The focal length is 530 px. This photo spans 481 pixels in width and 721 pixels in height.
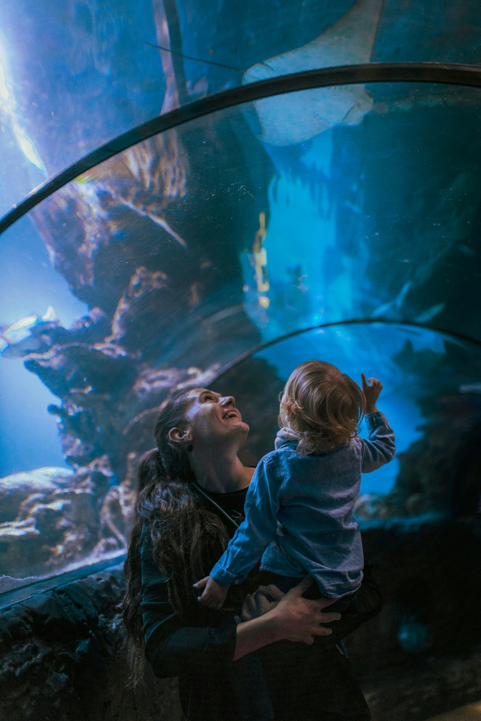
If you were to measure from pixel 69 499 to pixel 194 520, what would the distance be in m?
0.85

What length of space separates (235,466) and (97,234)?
873mm

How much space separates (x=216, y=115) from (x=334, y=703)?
149 centimetres

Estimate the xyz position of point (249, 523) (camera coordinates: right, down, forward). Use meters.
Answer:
(0.02, 0.35, 1.14)

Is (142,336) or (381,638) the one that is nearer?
(381,638)

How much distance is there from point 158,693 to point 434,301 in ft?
5.25

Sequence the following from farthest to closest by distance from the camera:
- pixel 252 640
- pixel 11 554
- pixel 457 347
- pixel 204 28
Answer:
pixel 457 347
pixel 11 554
pixel 204 28
pixel 252 640

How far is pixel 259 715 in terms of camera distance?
3.52 ft

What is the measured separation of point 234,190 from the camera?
5.65 feet

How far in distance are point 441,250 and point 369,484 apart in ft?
3.14

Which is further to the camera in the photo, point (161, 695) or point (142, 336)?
point (142, 336)

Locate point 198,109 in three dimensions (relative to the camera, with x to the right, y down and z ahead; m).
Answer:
(-0.11, -0.68, 1.45)

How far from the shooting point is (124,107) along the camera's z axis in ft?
4.64

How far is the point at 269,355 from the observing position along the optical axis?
6.68ft

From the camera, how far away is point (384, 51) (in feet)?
4.46

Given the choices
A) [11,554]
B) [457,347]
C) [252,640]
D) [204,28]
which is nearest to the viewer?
[252,640]

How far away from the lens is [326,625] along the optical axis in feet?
3.68

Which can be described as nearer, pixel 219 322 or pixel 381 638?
pixel 381 638

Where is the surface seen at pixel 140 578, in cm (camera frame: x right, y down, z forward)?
(-25, 55, 135)

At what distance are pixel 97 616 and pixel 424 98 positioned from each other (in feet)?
5.81

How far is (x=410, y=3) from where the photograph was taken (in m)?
1.28

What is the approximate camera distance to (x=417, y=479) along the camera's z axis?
61.9 inches

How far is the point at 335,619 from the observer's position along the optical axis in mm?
1136
